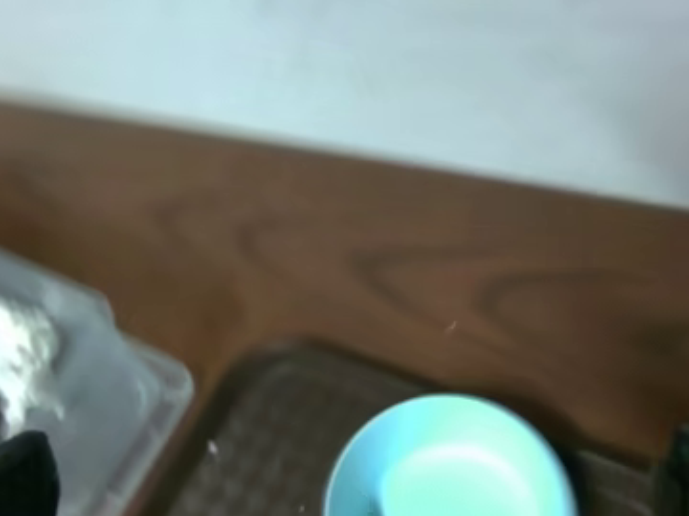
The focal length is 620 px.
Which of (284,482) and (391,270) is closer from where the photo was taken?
(284,482)

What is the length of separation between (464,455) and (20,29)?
57.1 cm

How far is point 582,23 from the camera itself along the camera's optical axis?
13.83 inches

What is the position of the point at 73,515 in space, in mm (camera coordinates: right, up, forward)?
(-173, -165, 395)

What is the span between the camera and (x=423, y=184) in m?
0.500

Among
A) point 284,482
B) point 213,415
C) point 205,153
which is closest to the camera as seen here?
point 284,482

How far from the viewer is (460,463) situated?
1.162 ft

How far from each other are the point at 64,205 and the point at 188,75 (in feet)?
0.581

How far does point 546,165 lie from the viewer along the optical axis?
45.1 cm

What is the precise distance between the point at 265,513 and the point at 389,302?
16.1 centimetres

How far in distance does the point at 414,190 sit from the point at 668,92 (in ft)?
0.645

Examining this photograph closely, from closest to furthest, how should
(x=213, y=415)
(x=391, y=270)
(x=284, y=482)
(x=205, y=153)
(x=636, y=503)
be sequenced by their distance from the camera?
1. (x=636, y=503)
2. (x=284, y=482)
3. (x=213, y=415)
4. (x=391, y=270)
5. (x=205, y=153)

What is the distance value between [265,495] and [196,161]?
0.327 m

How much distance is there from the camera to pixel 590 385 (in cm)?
37.3

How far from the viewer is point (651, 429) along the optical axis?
0.350m

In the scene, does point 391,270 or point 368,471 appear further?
point 391,270

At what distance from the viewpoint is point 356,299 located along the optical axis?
17.76 inches

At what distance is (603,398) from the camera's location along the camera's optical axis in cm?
36.7

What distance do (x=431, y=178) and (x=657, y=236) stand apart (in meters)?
0.171

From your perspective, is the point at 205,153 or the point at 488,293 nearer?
the point at 488,293

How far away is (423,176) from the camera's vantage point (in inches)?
19.89

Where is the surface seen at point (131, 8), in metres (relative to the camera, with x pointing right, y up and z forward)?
(-0.175, 0.206, 0.509)

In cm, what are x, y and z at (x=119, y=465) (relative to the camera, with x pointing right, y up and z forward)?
(-14.8, -13.7, 40.8)
